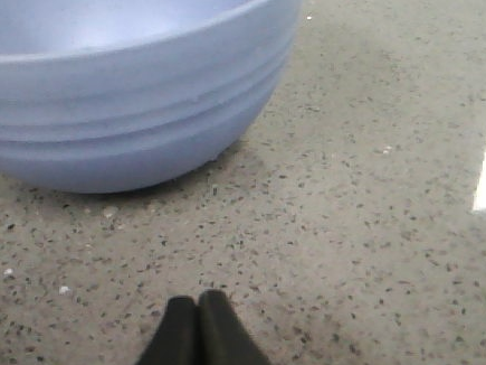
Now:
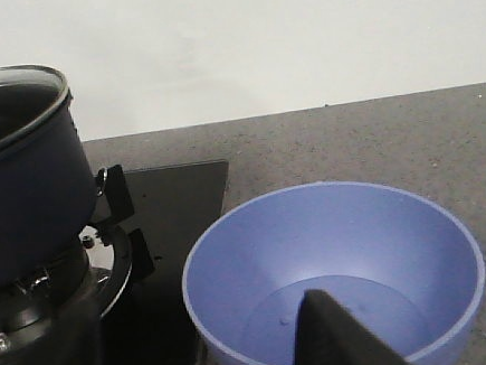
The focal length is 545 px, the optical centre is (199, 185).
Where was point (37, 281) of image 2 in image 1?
out of view
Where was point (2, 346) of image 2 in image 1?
out of view
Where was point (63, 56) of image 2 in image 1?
out of view
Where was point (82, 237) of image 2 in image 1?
out of view
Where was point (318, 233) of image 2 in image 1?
[120, 10]
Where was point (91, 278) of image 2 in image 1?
out of view
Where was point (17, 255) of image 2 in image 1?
out of view
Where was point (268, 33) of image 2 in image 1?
out of view
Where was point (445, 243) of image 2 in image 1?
out of view
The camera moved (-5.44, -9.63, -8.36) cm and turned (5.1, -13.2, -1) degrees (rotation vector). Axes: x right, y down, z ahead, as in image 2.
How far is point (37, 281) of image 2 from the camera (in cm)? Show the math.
Same point in image 1: out of view, so can't triangulate
Estimated depth: about 34.9 cm
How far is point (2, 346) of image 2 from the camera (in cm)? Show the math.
Same point in image 1: out of view, so can't triangulate
Estimated depth: about 37.1 cm
